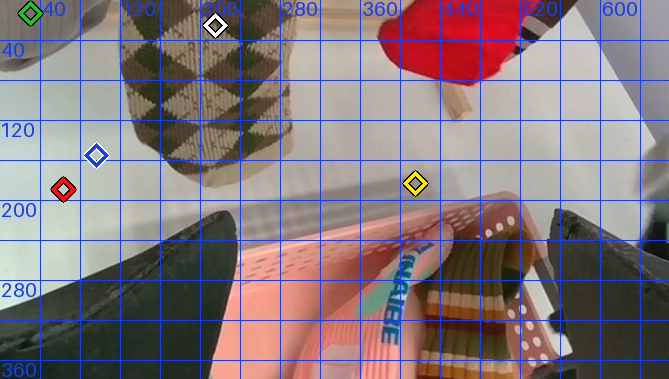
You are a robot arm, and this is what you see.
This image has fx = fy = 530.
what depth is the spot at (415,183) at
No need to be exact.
about 533 mm
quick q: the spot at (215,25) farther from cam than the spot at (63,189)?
no
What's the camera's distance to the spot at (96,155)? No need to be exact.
about 431 mm
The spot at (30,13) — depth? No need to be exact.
about 258 mm
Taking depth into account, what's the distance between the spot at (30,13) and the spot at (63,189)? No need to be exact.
about 182 mm
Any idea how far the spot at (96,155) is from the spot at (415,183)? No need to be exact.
about 284 mm
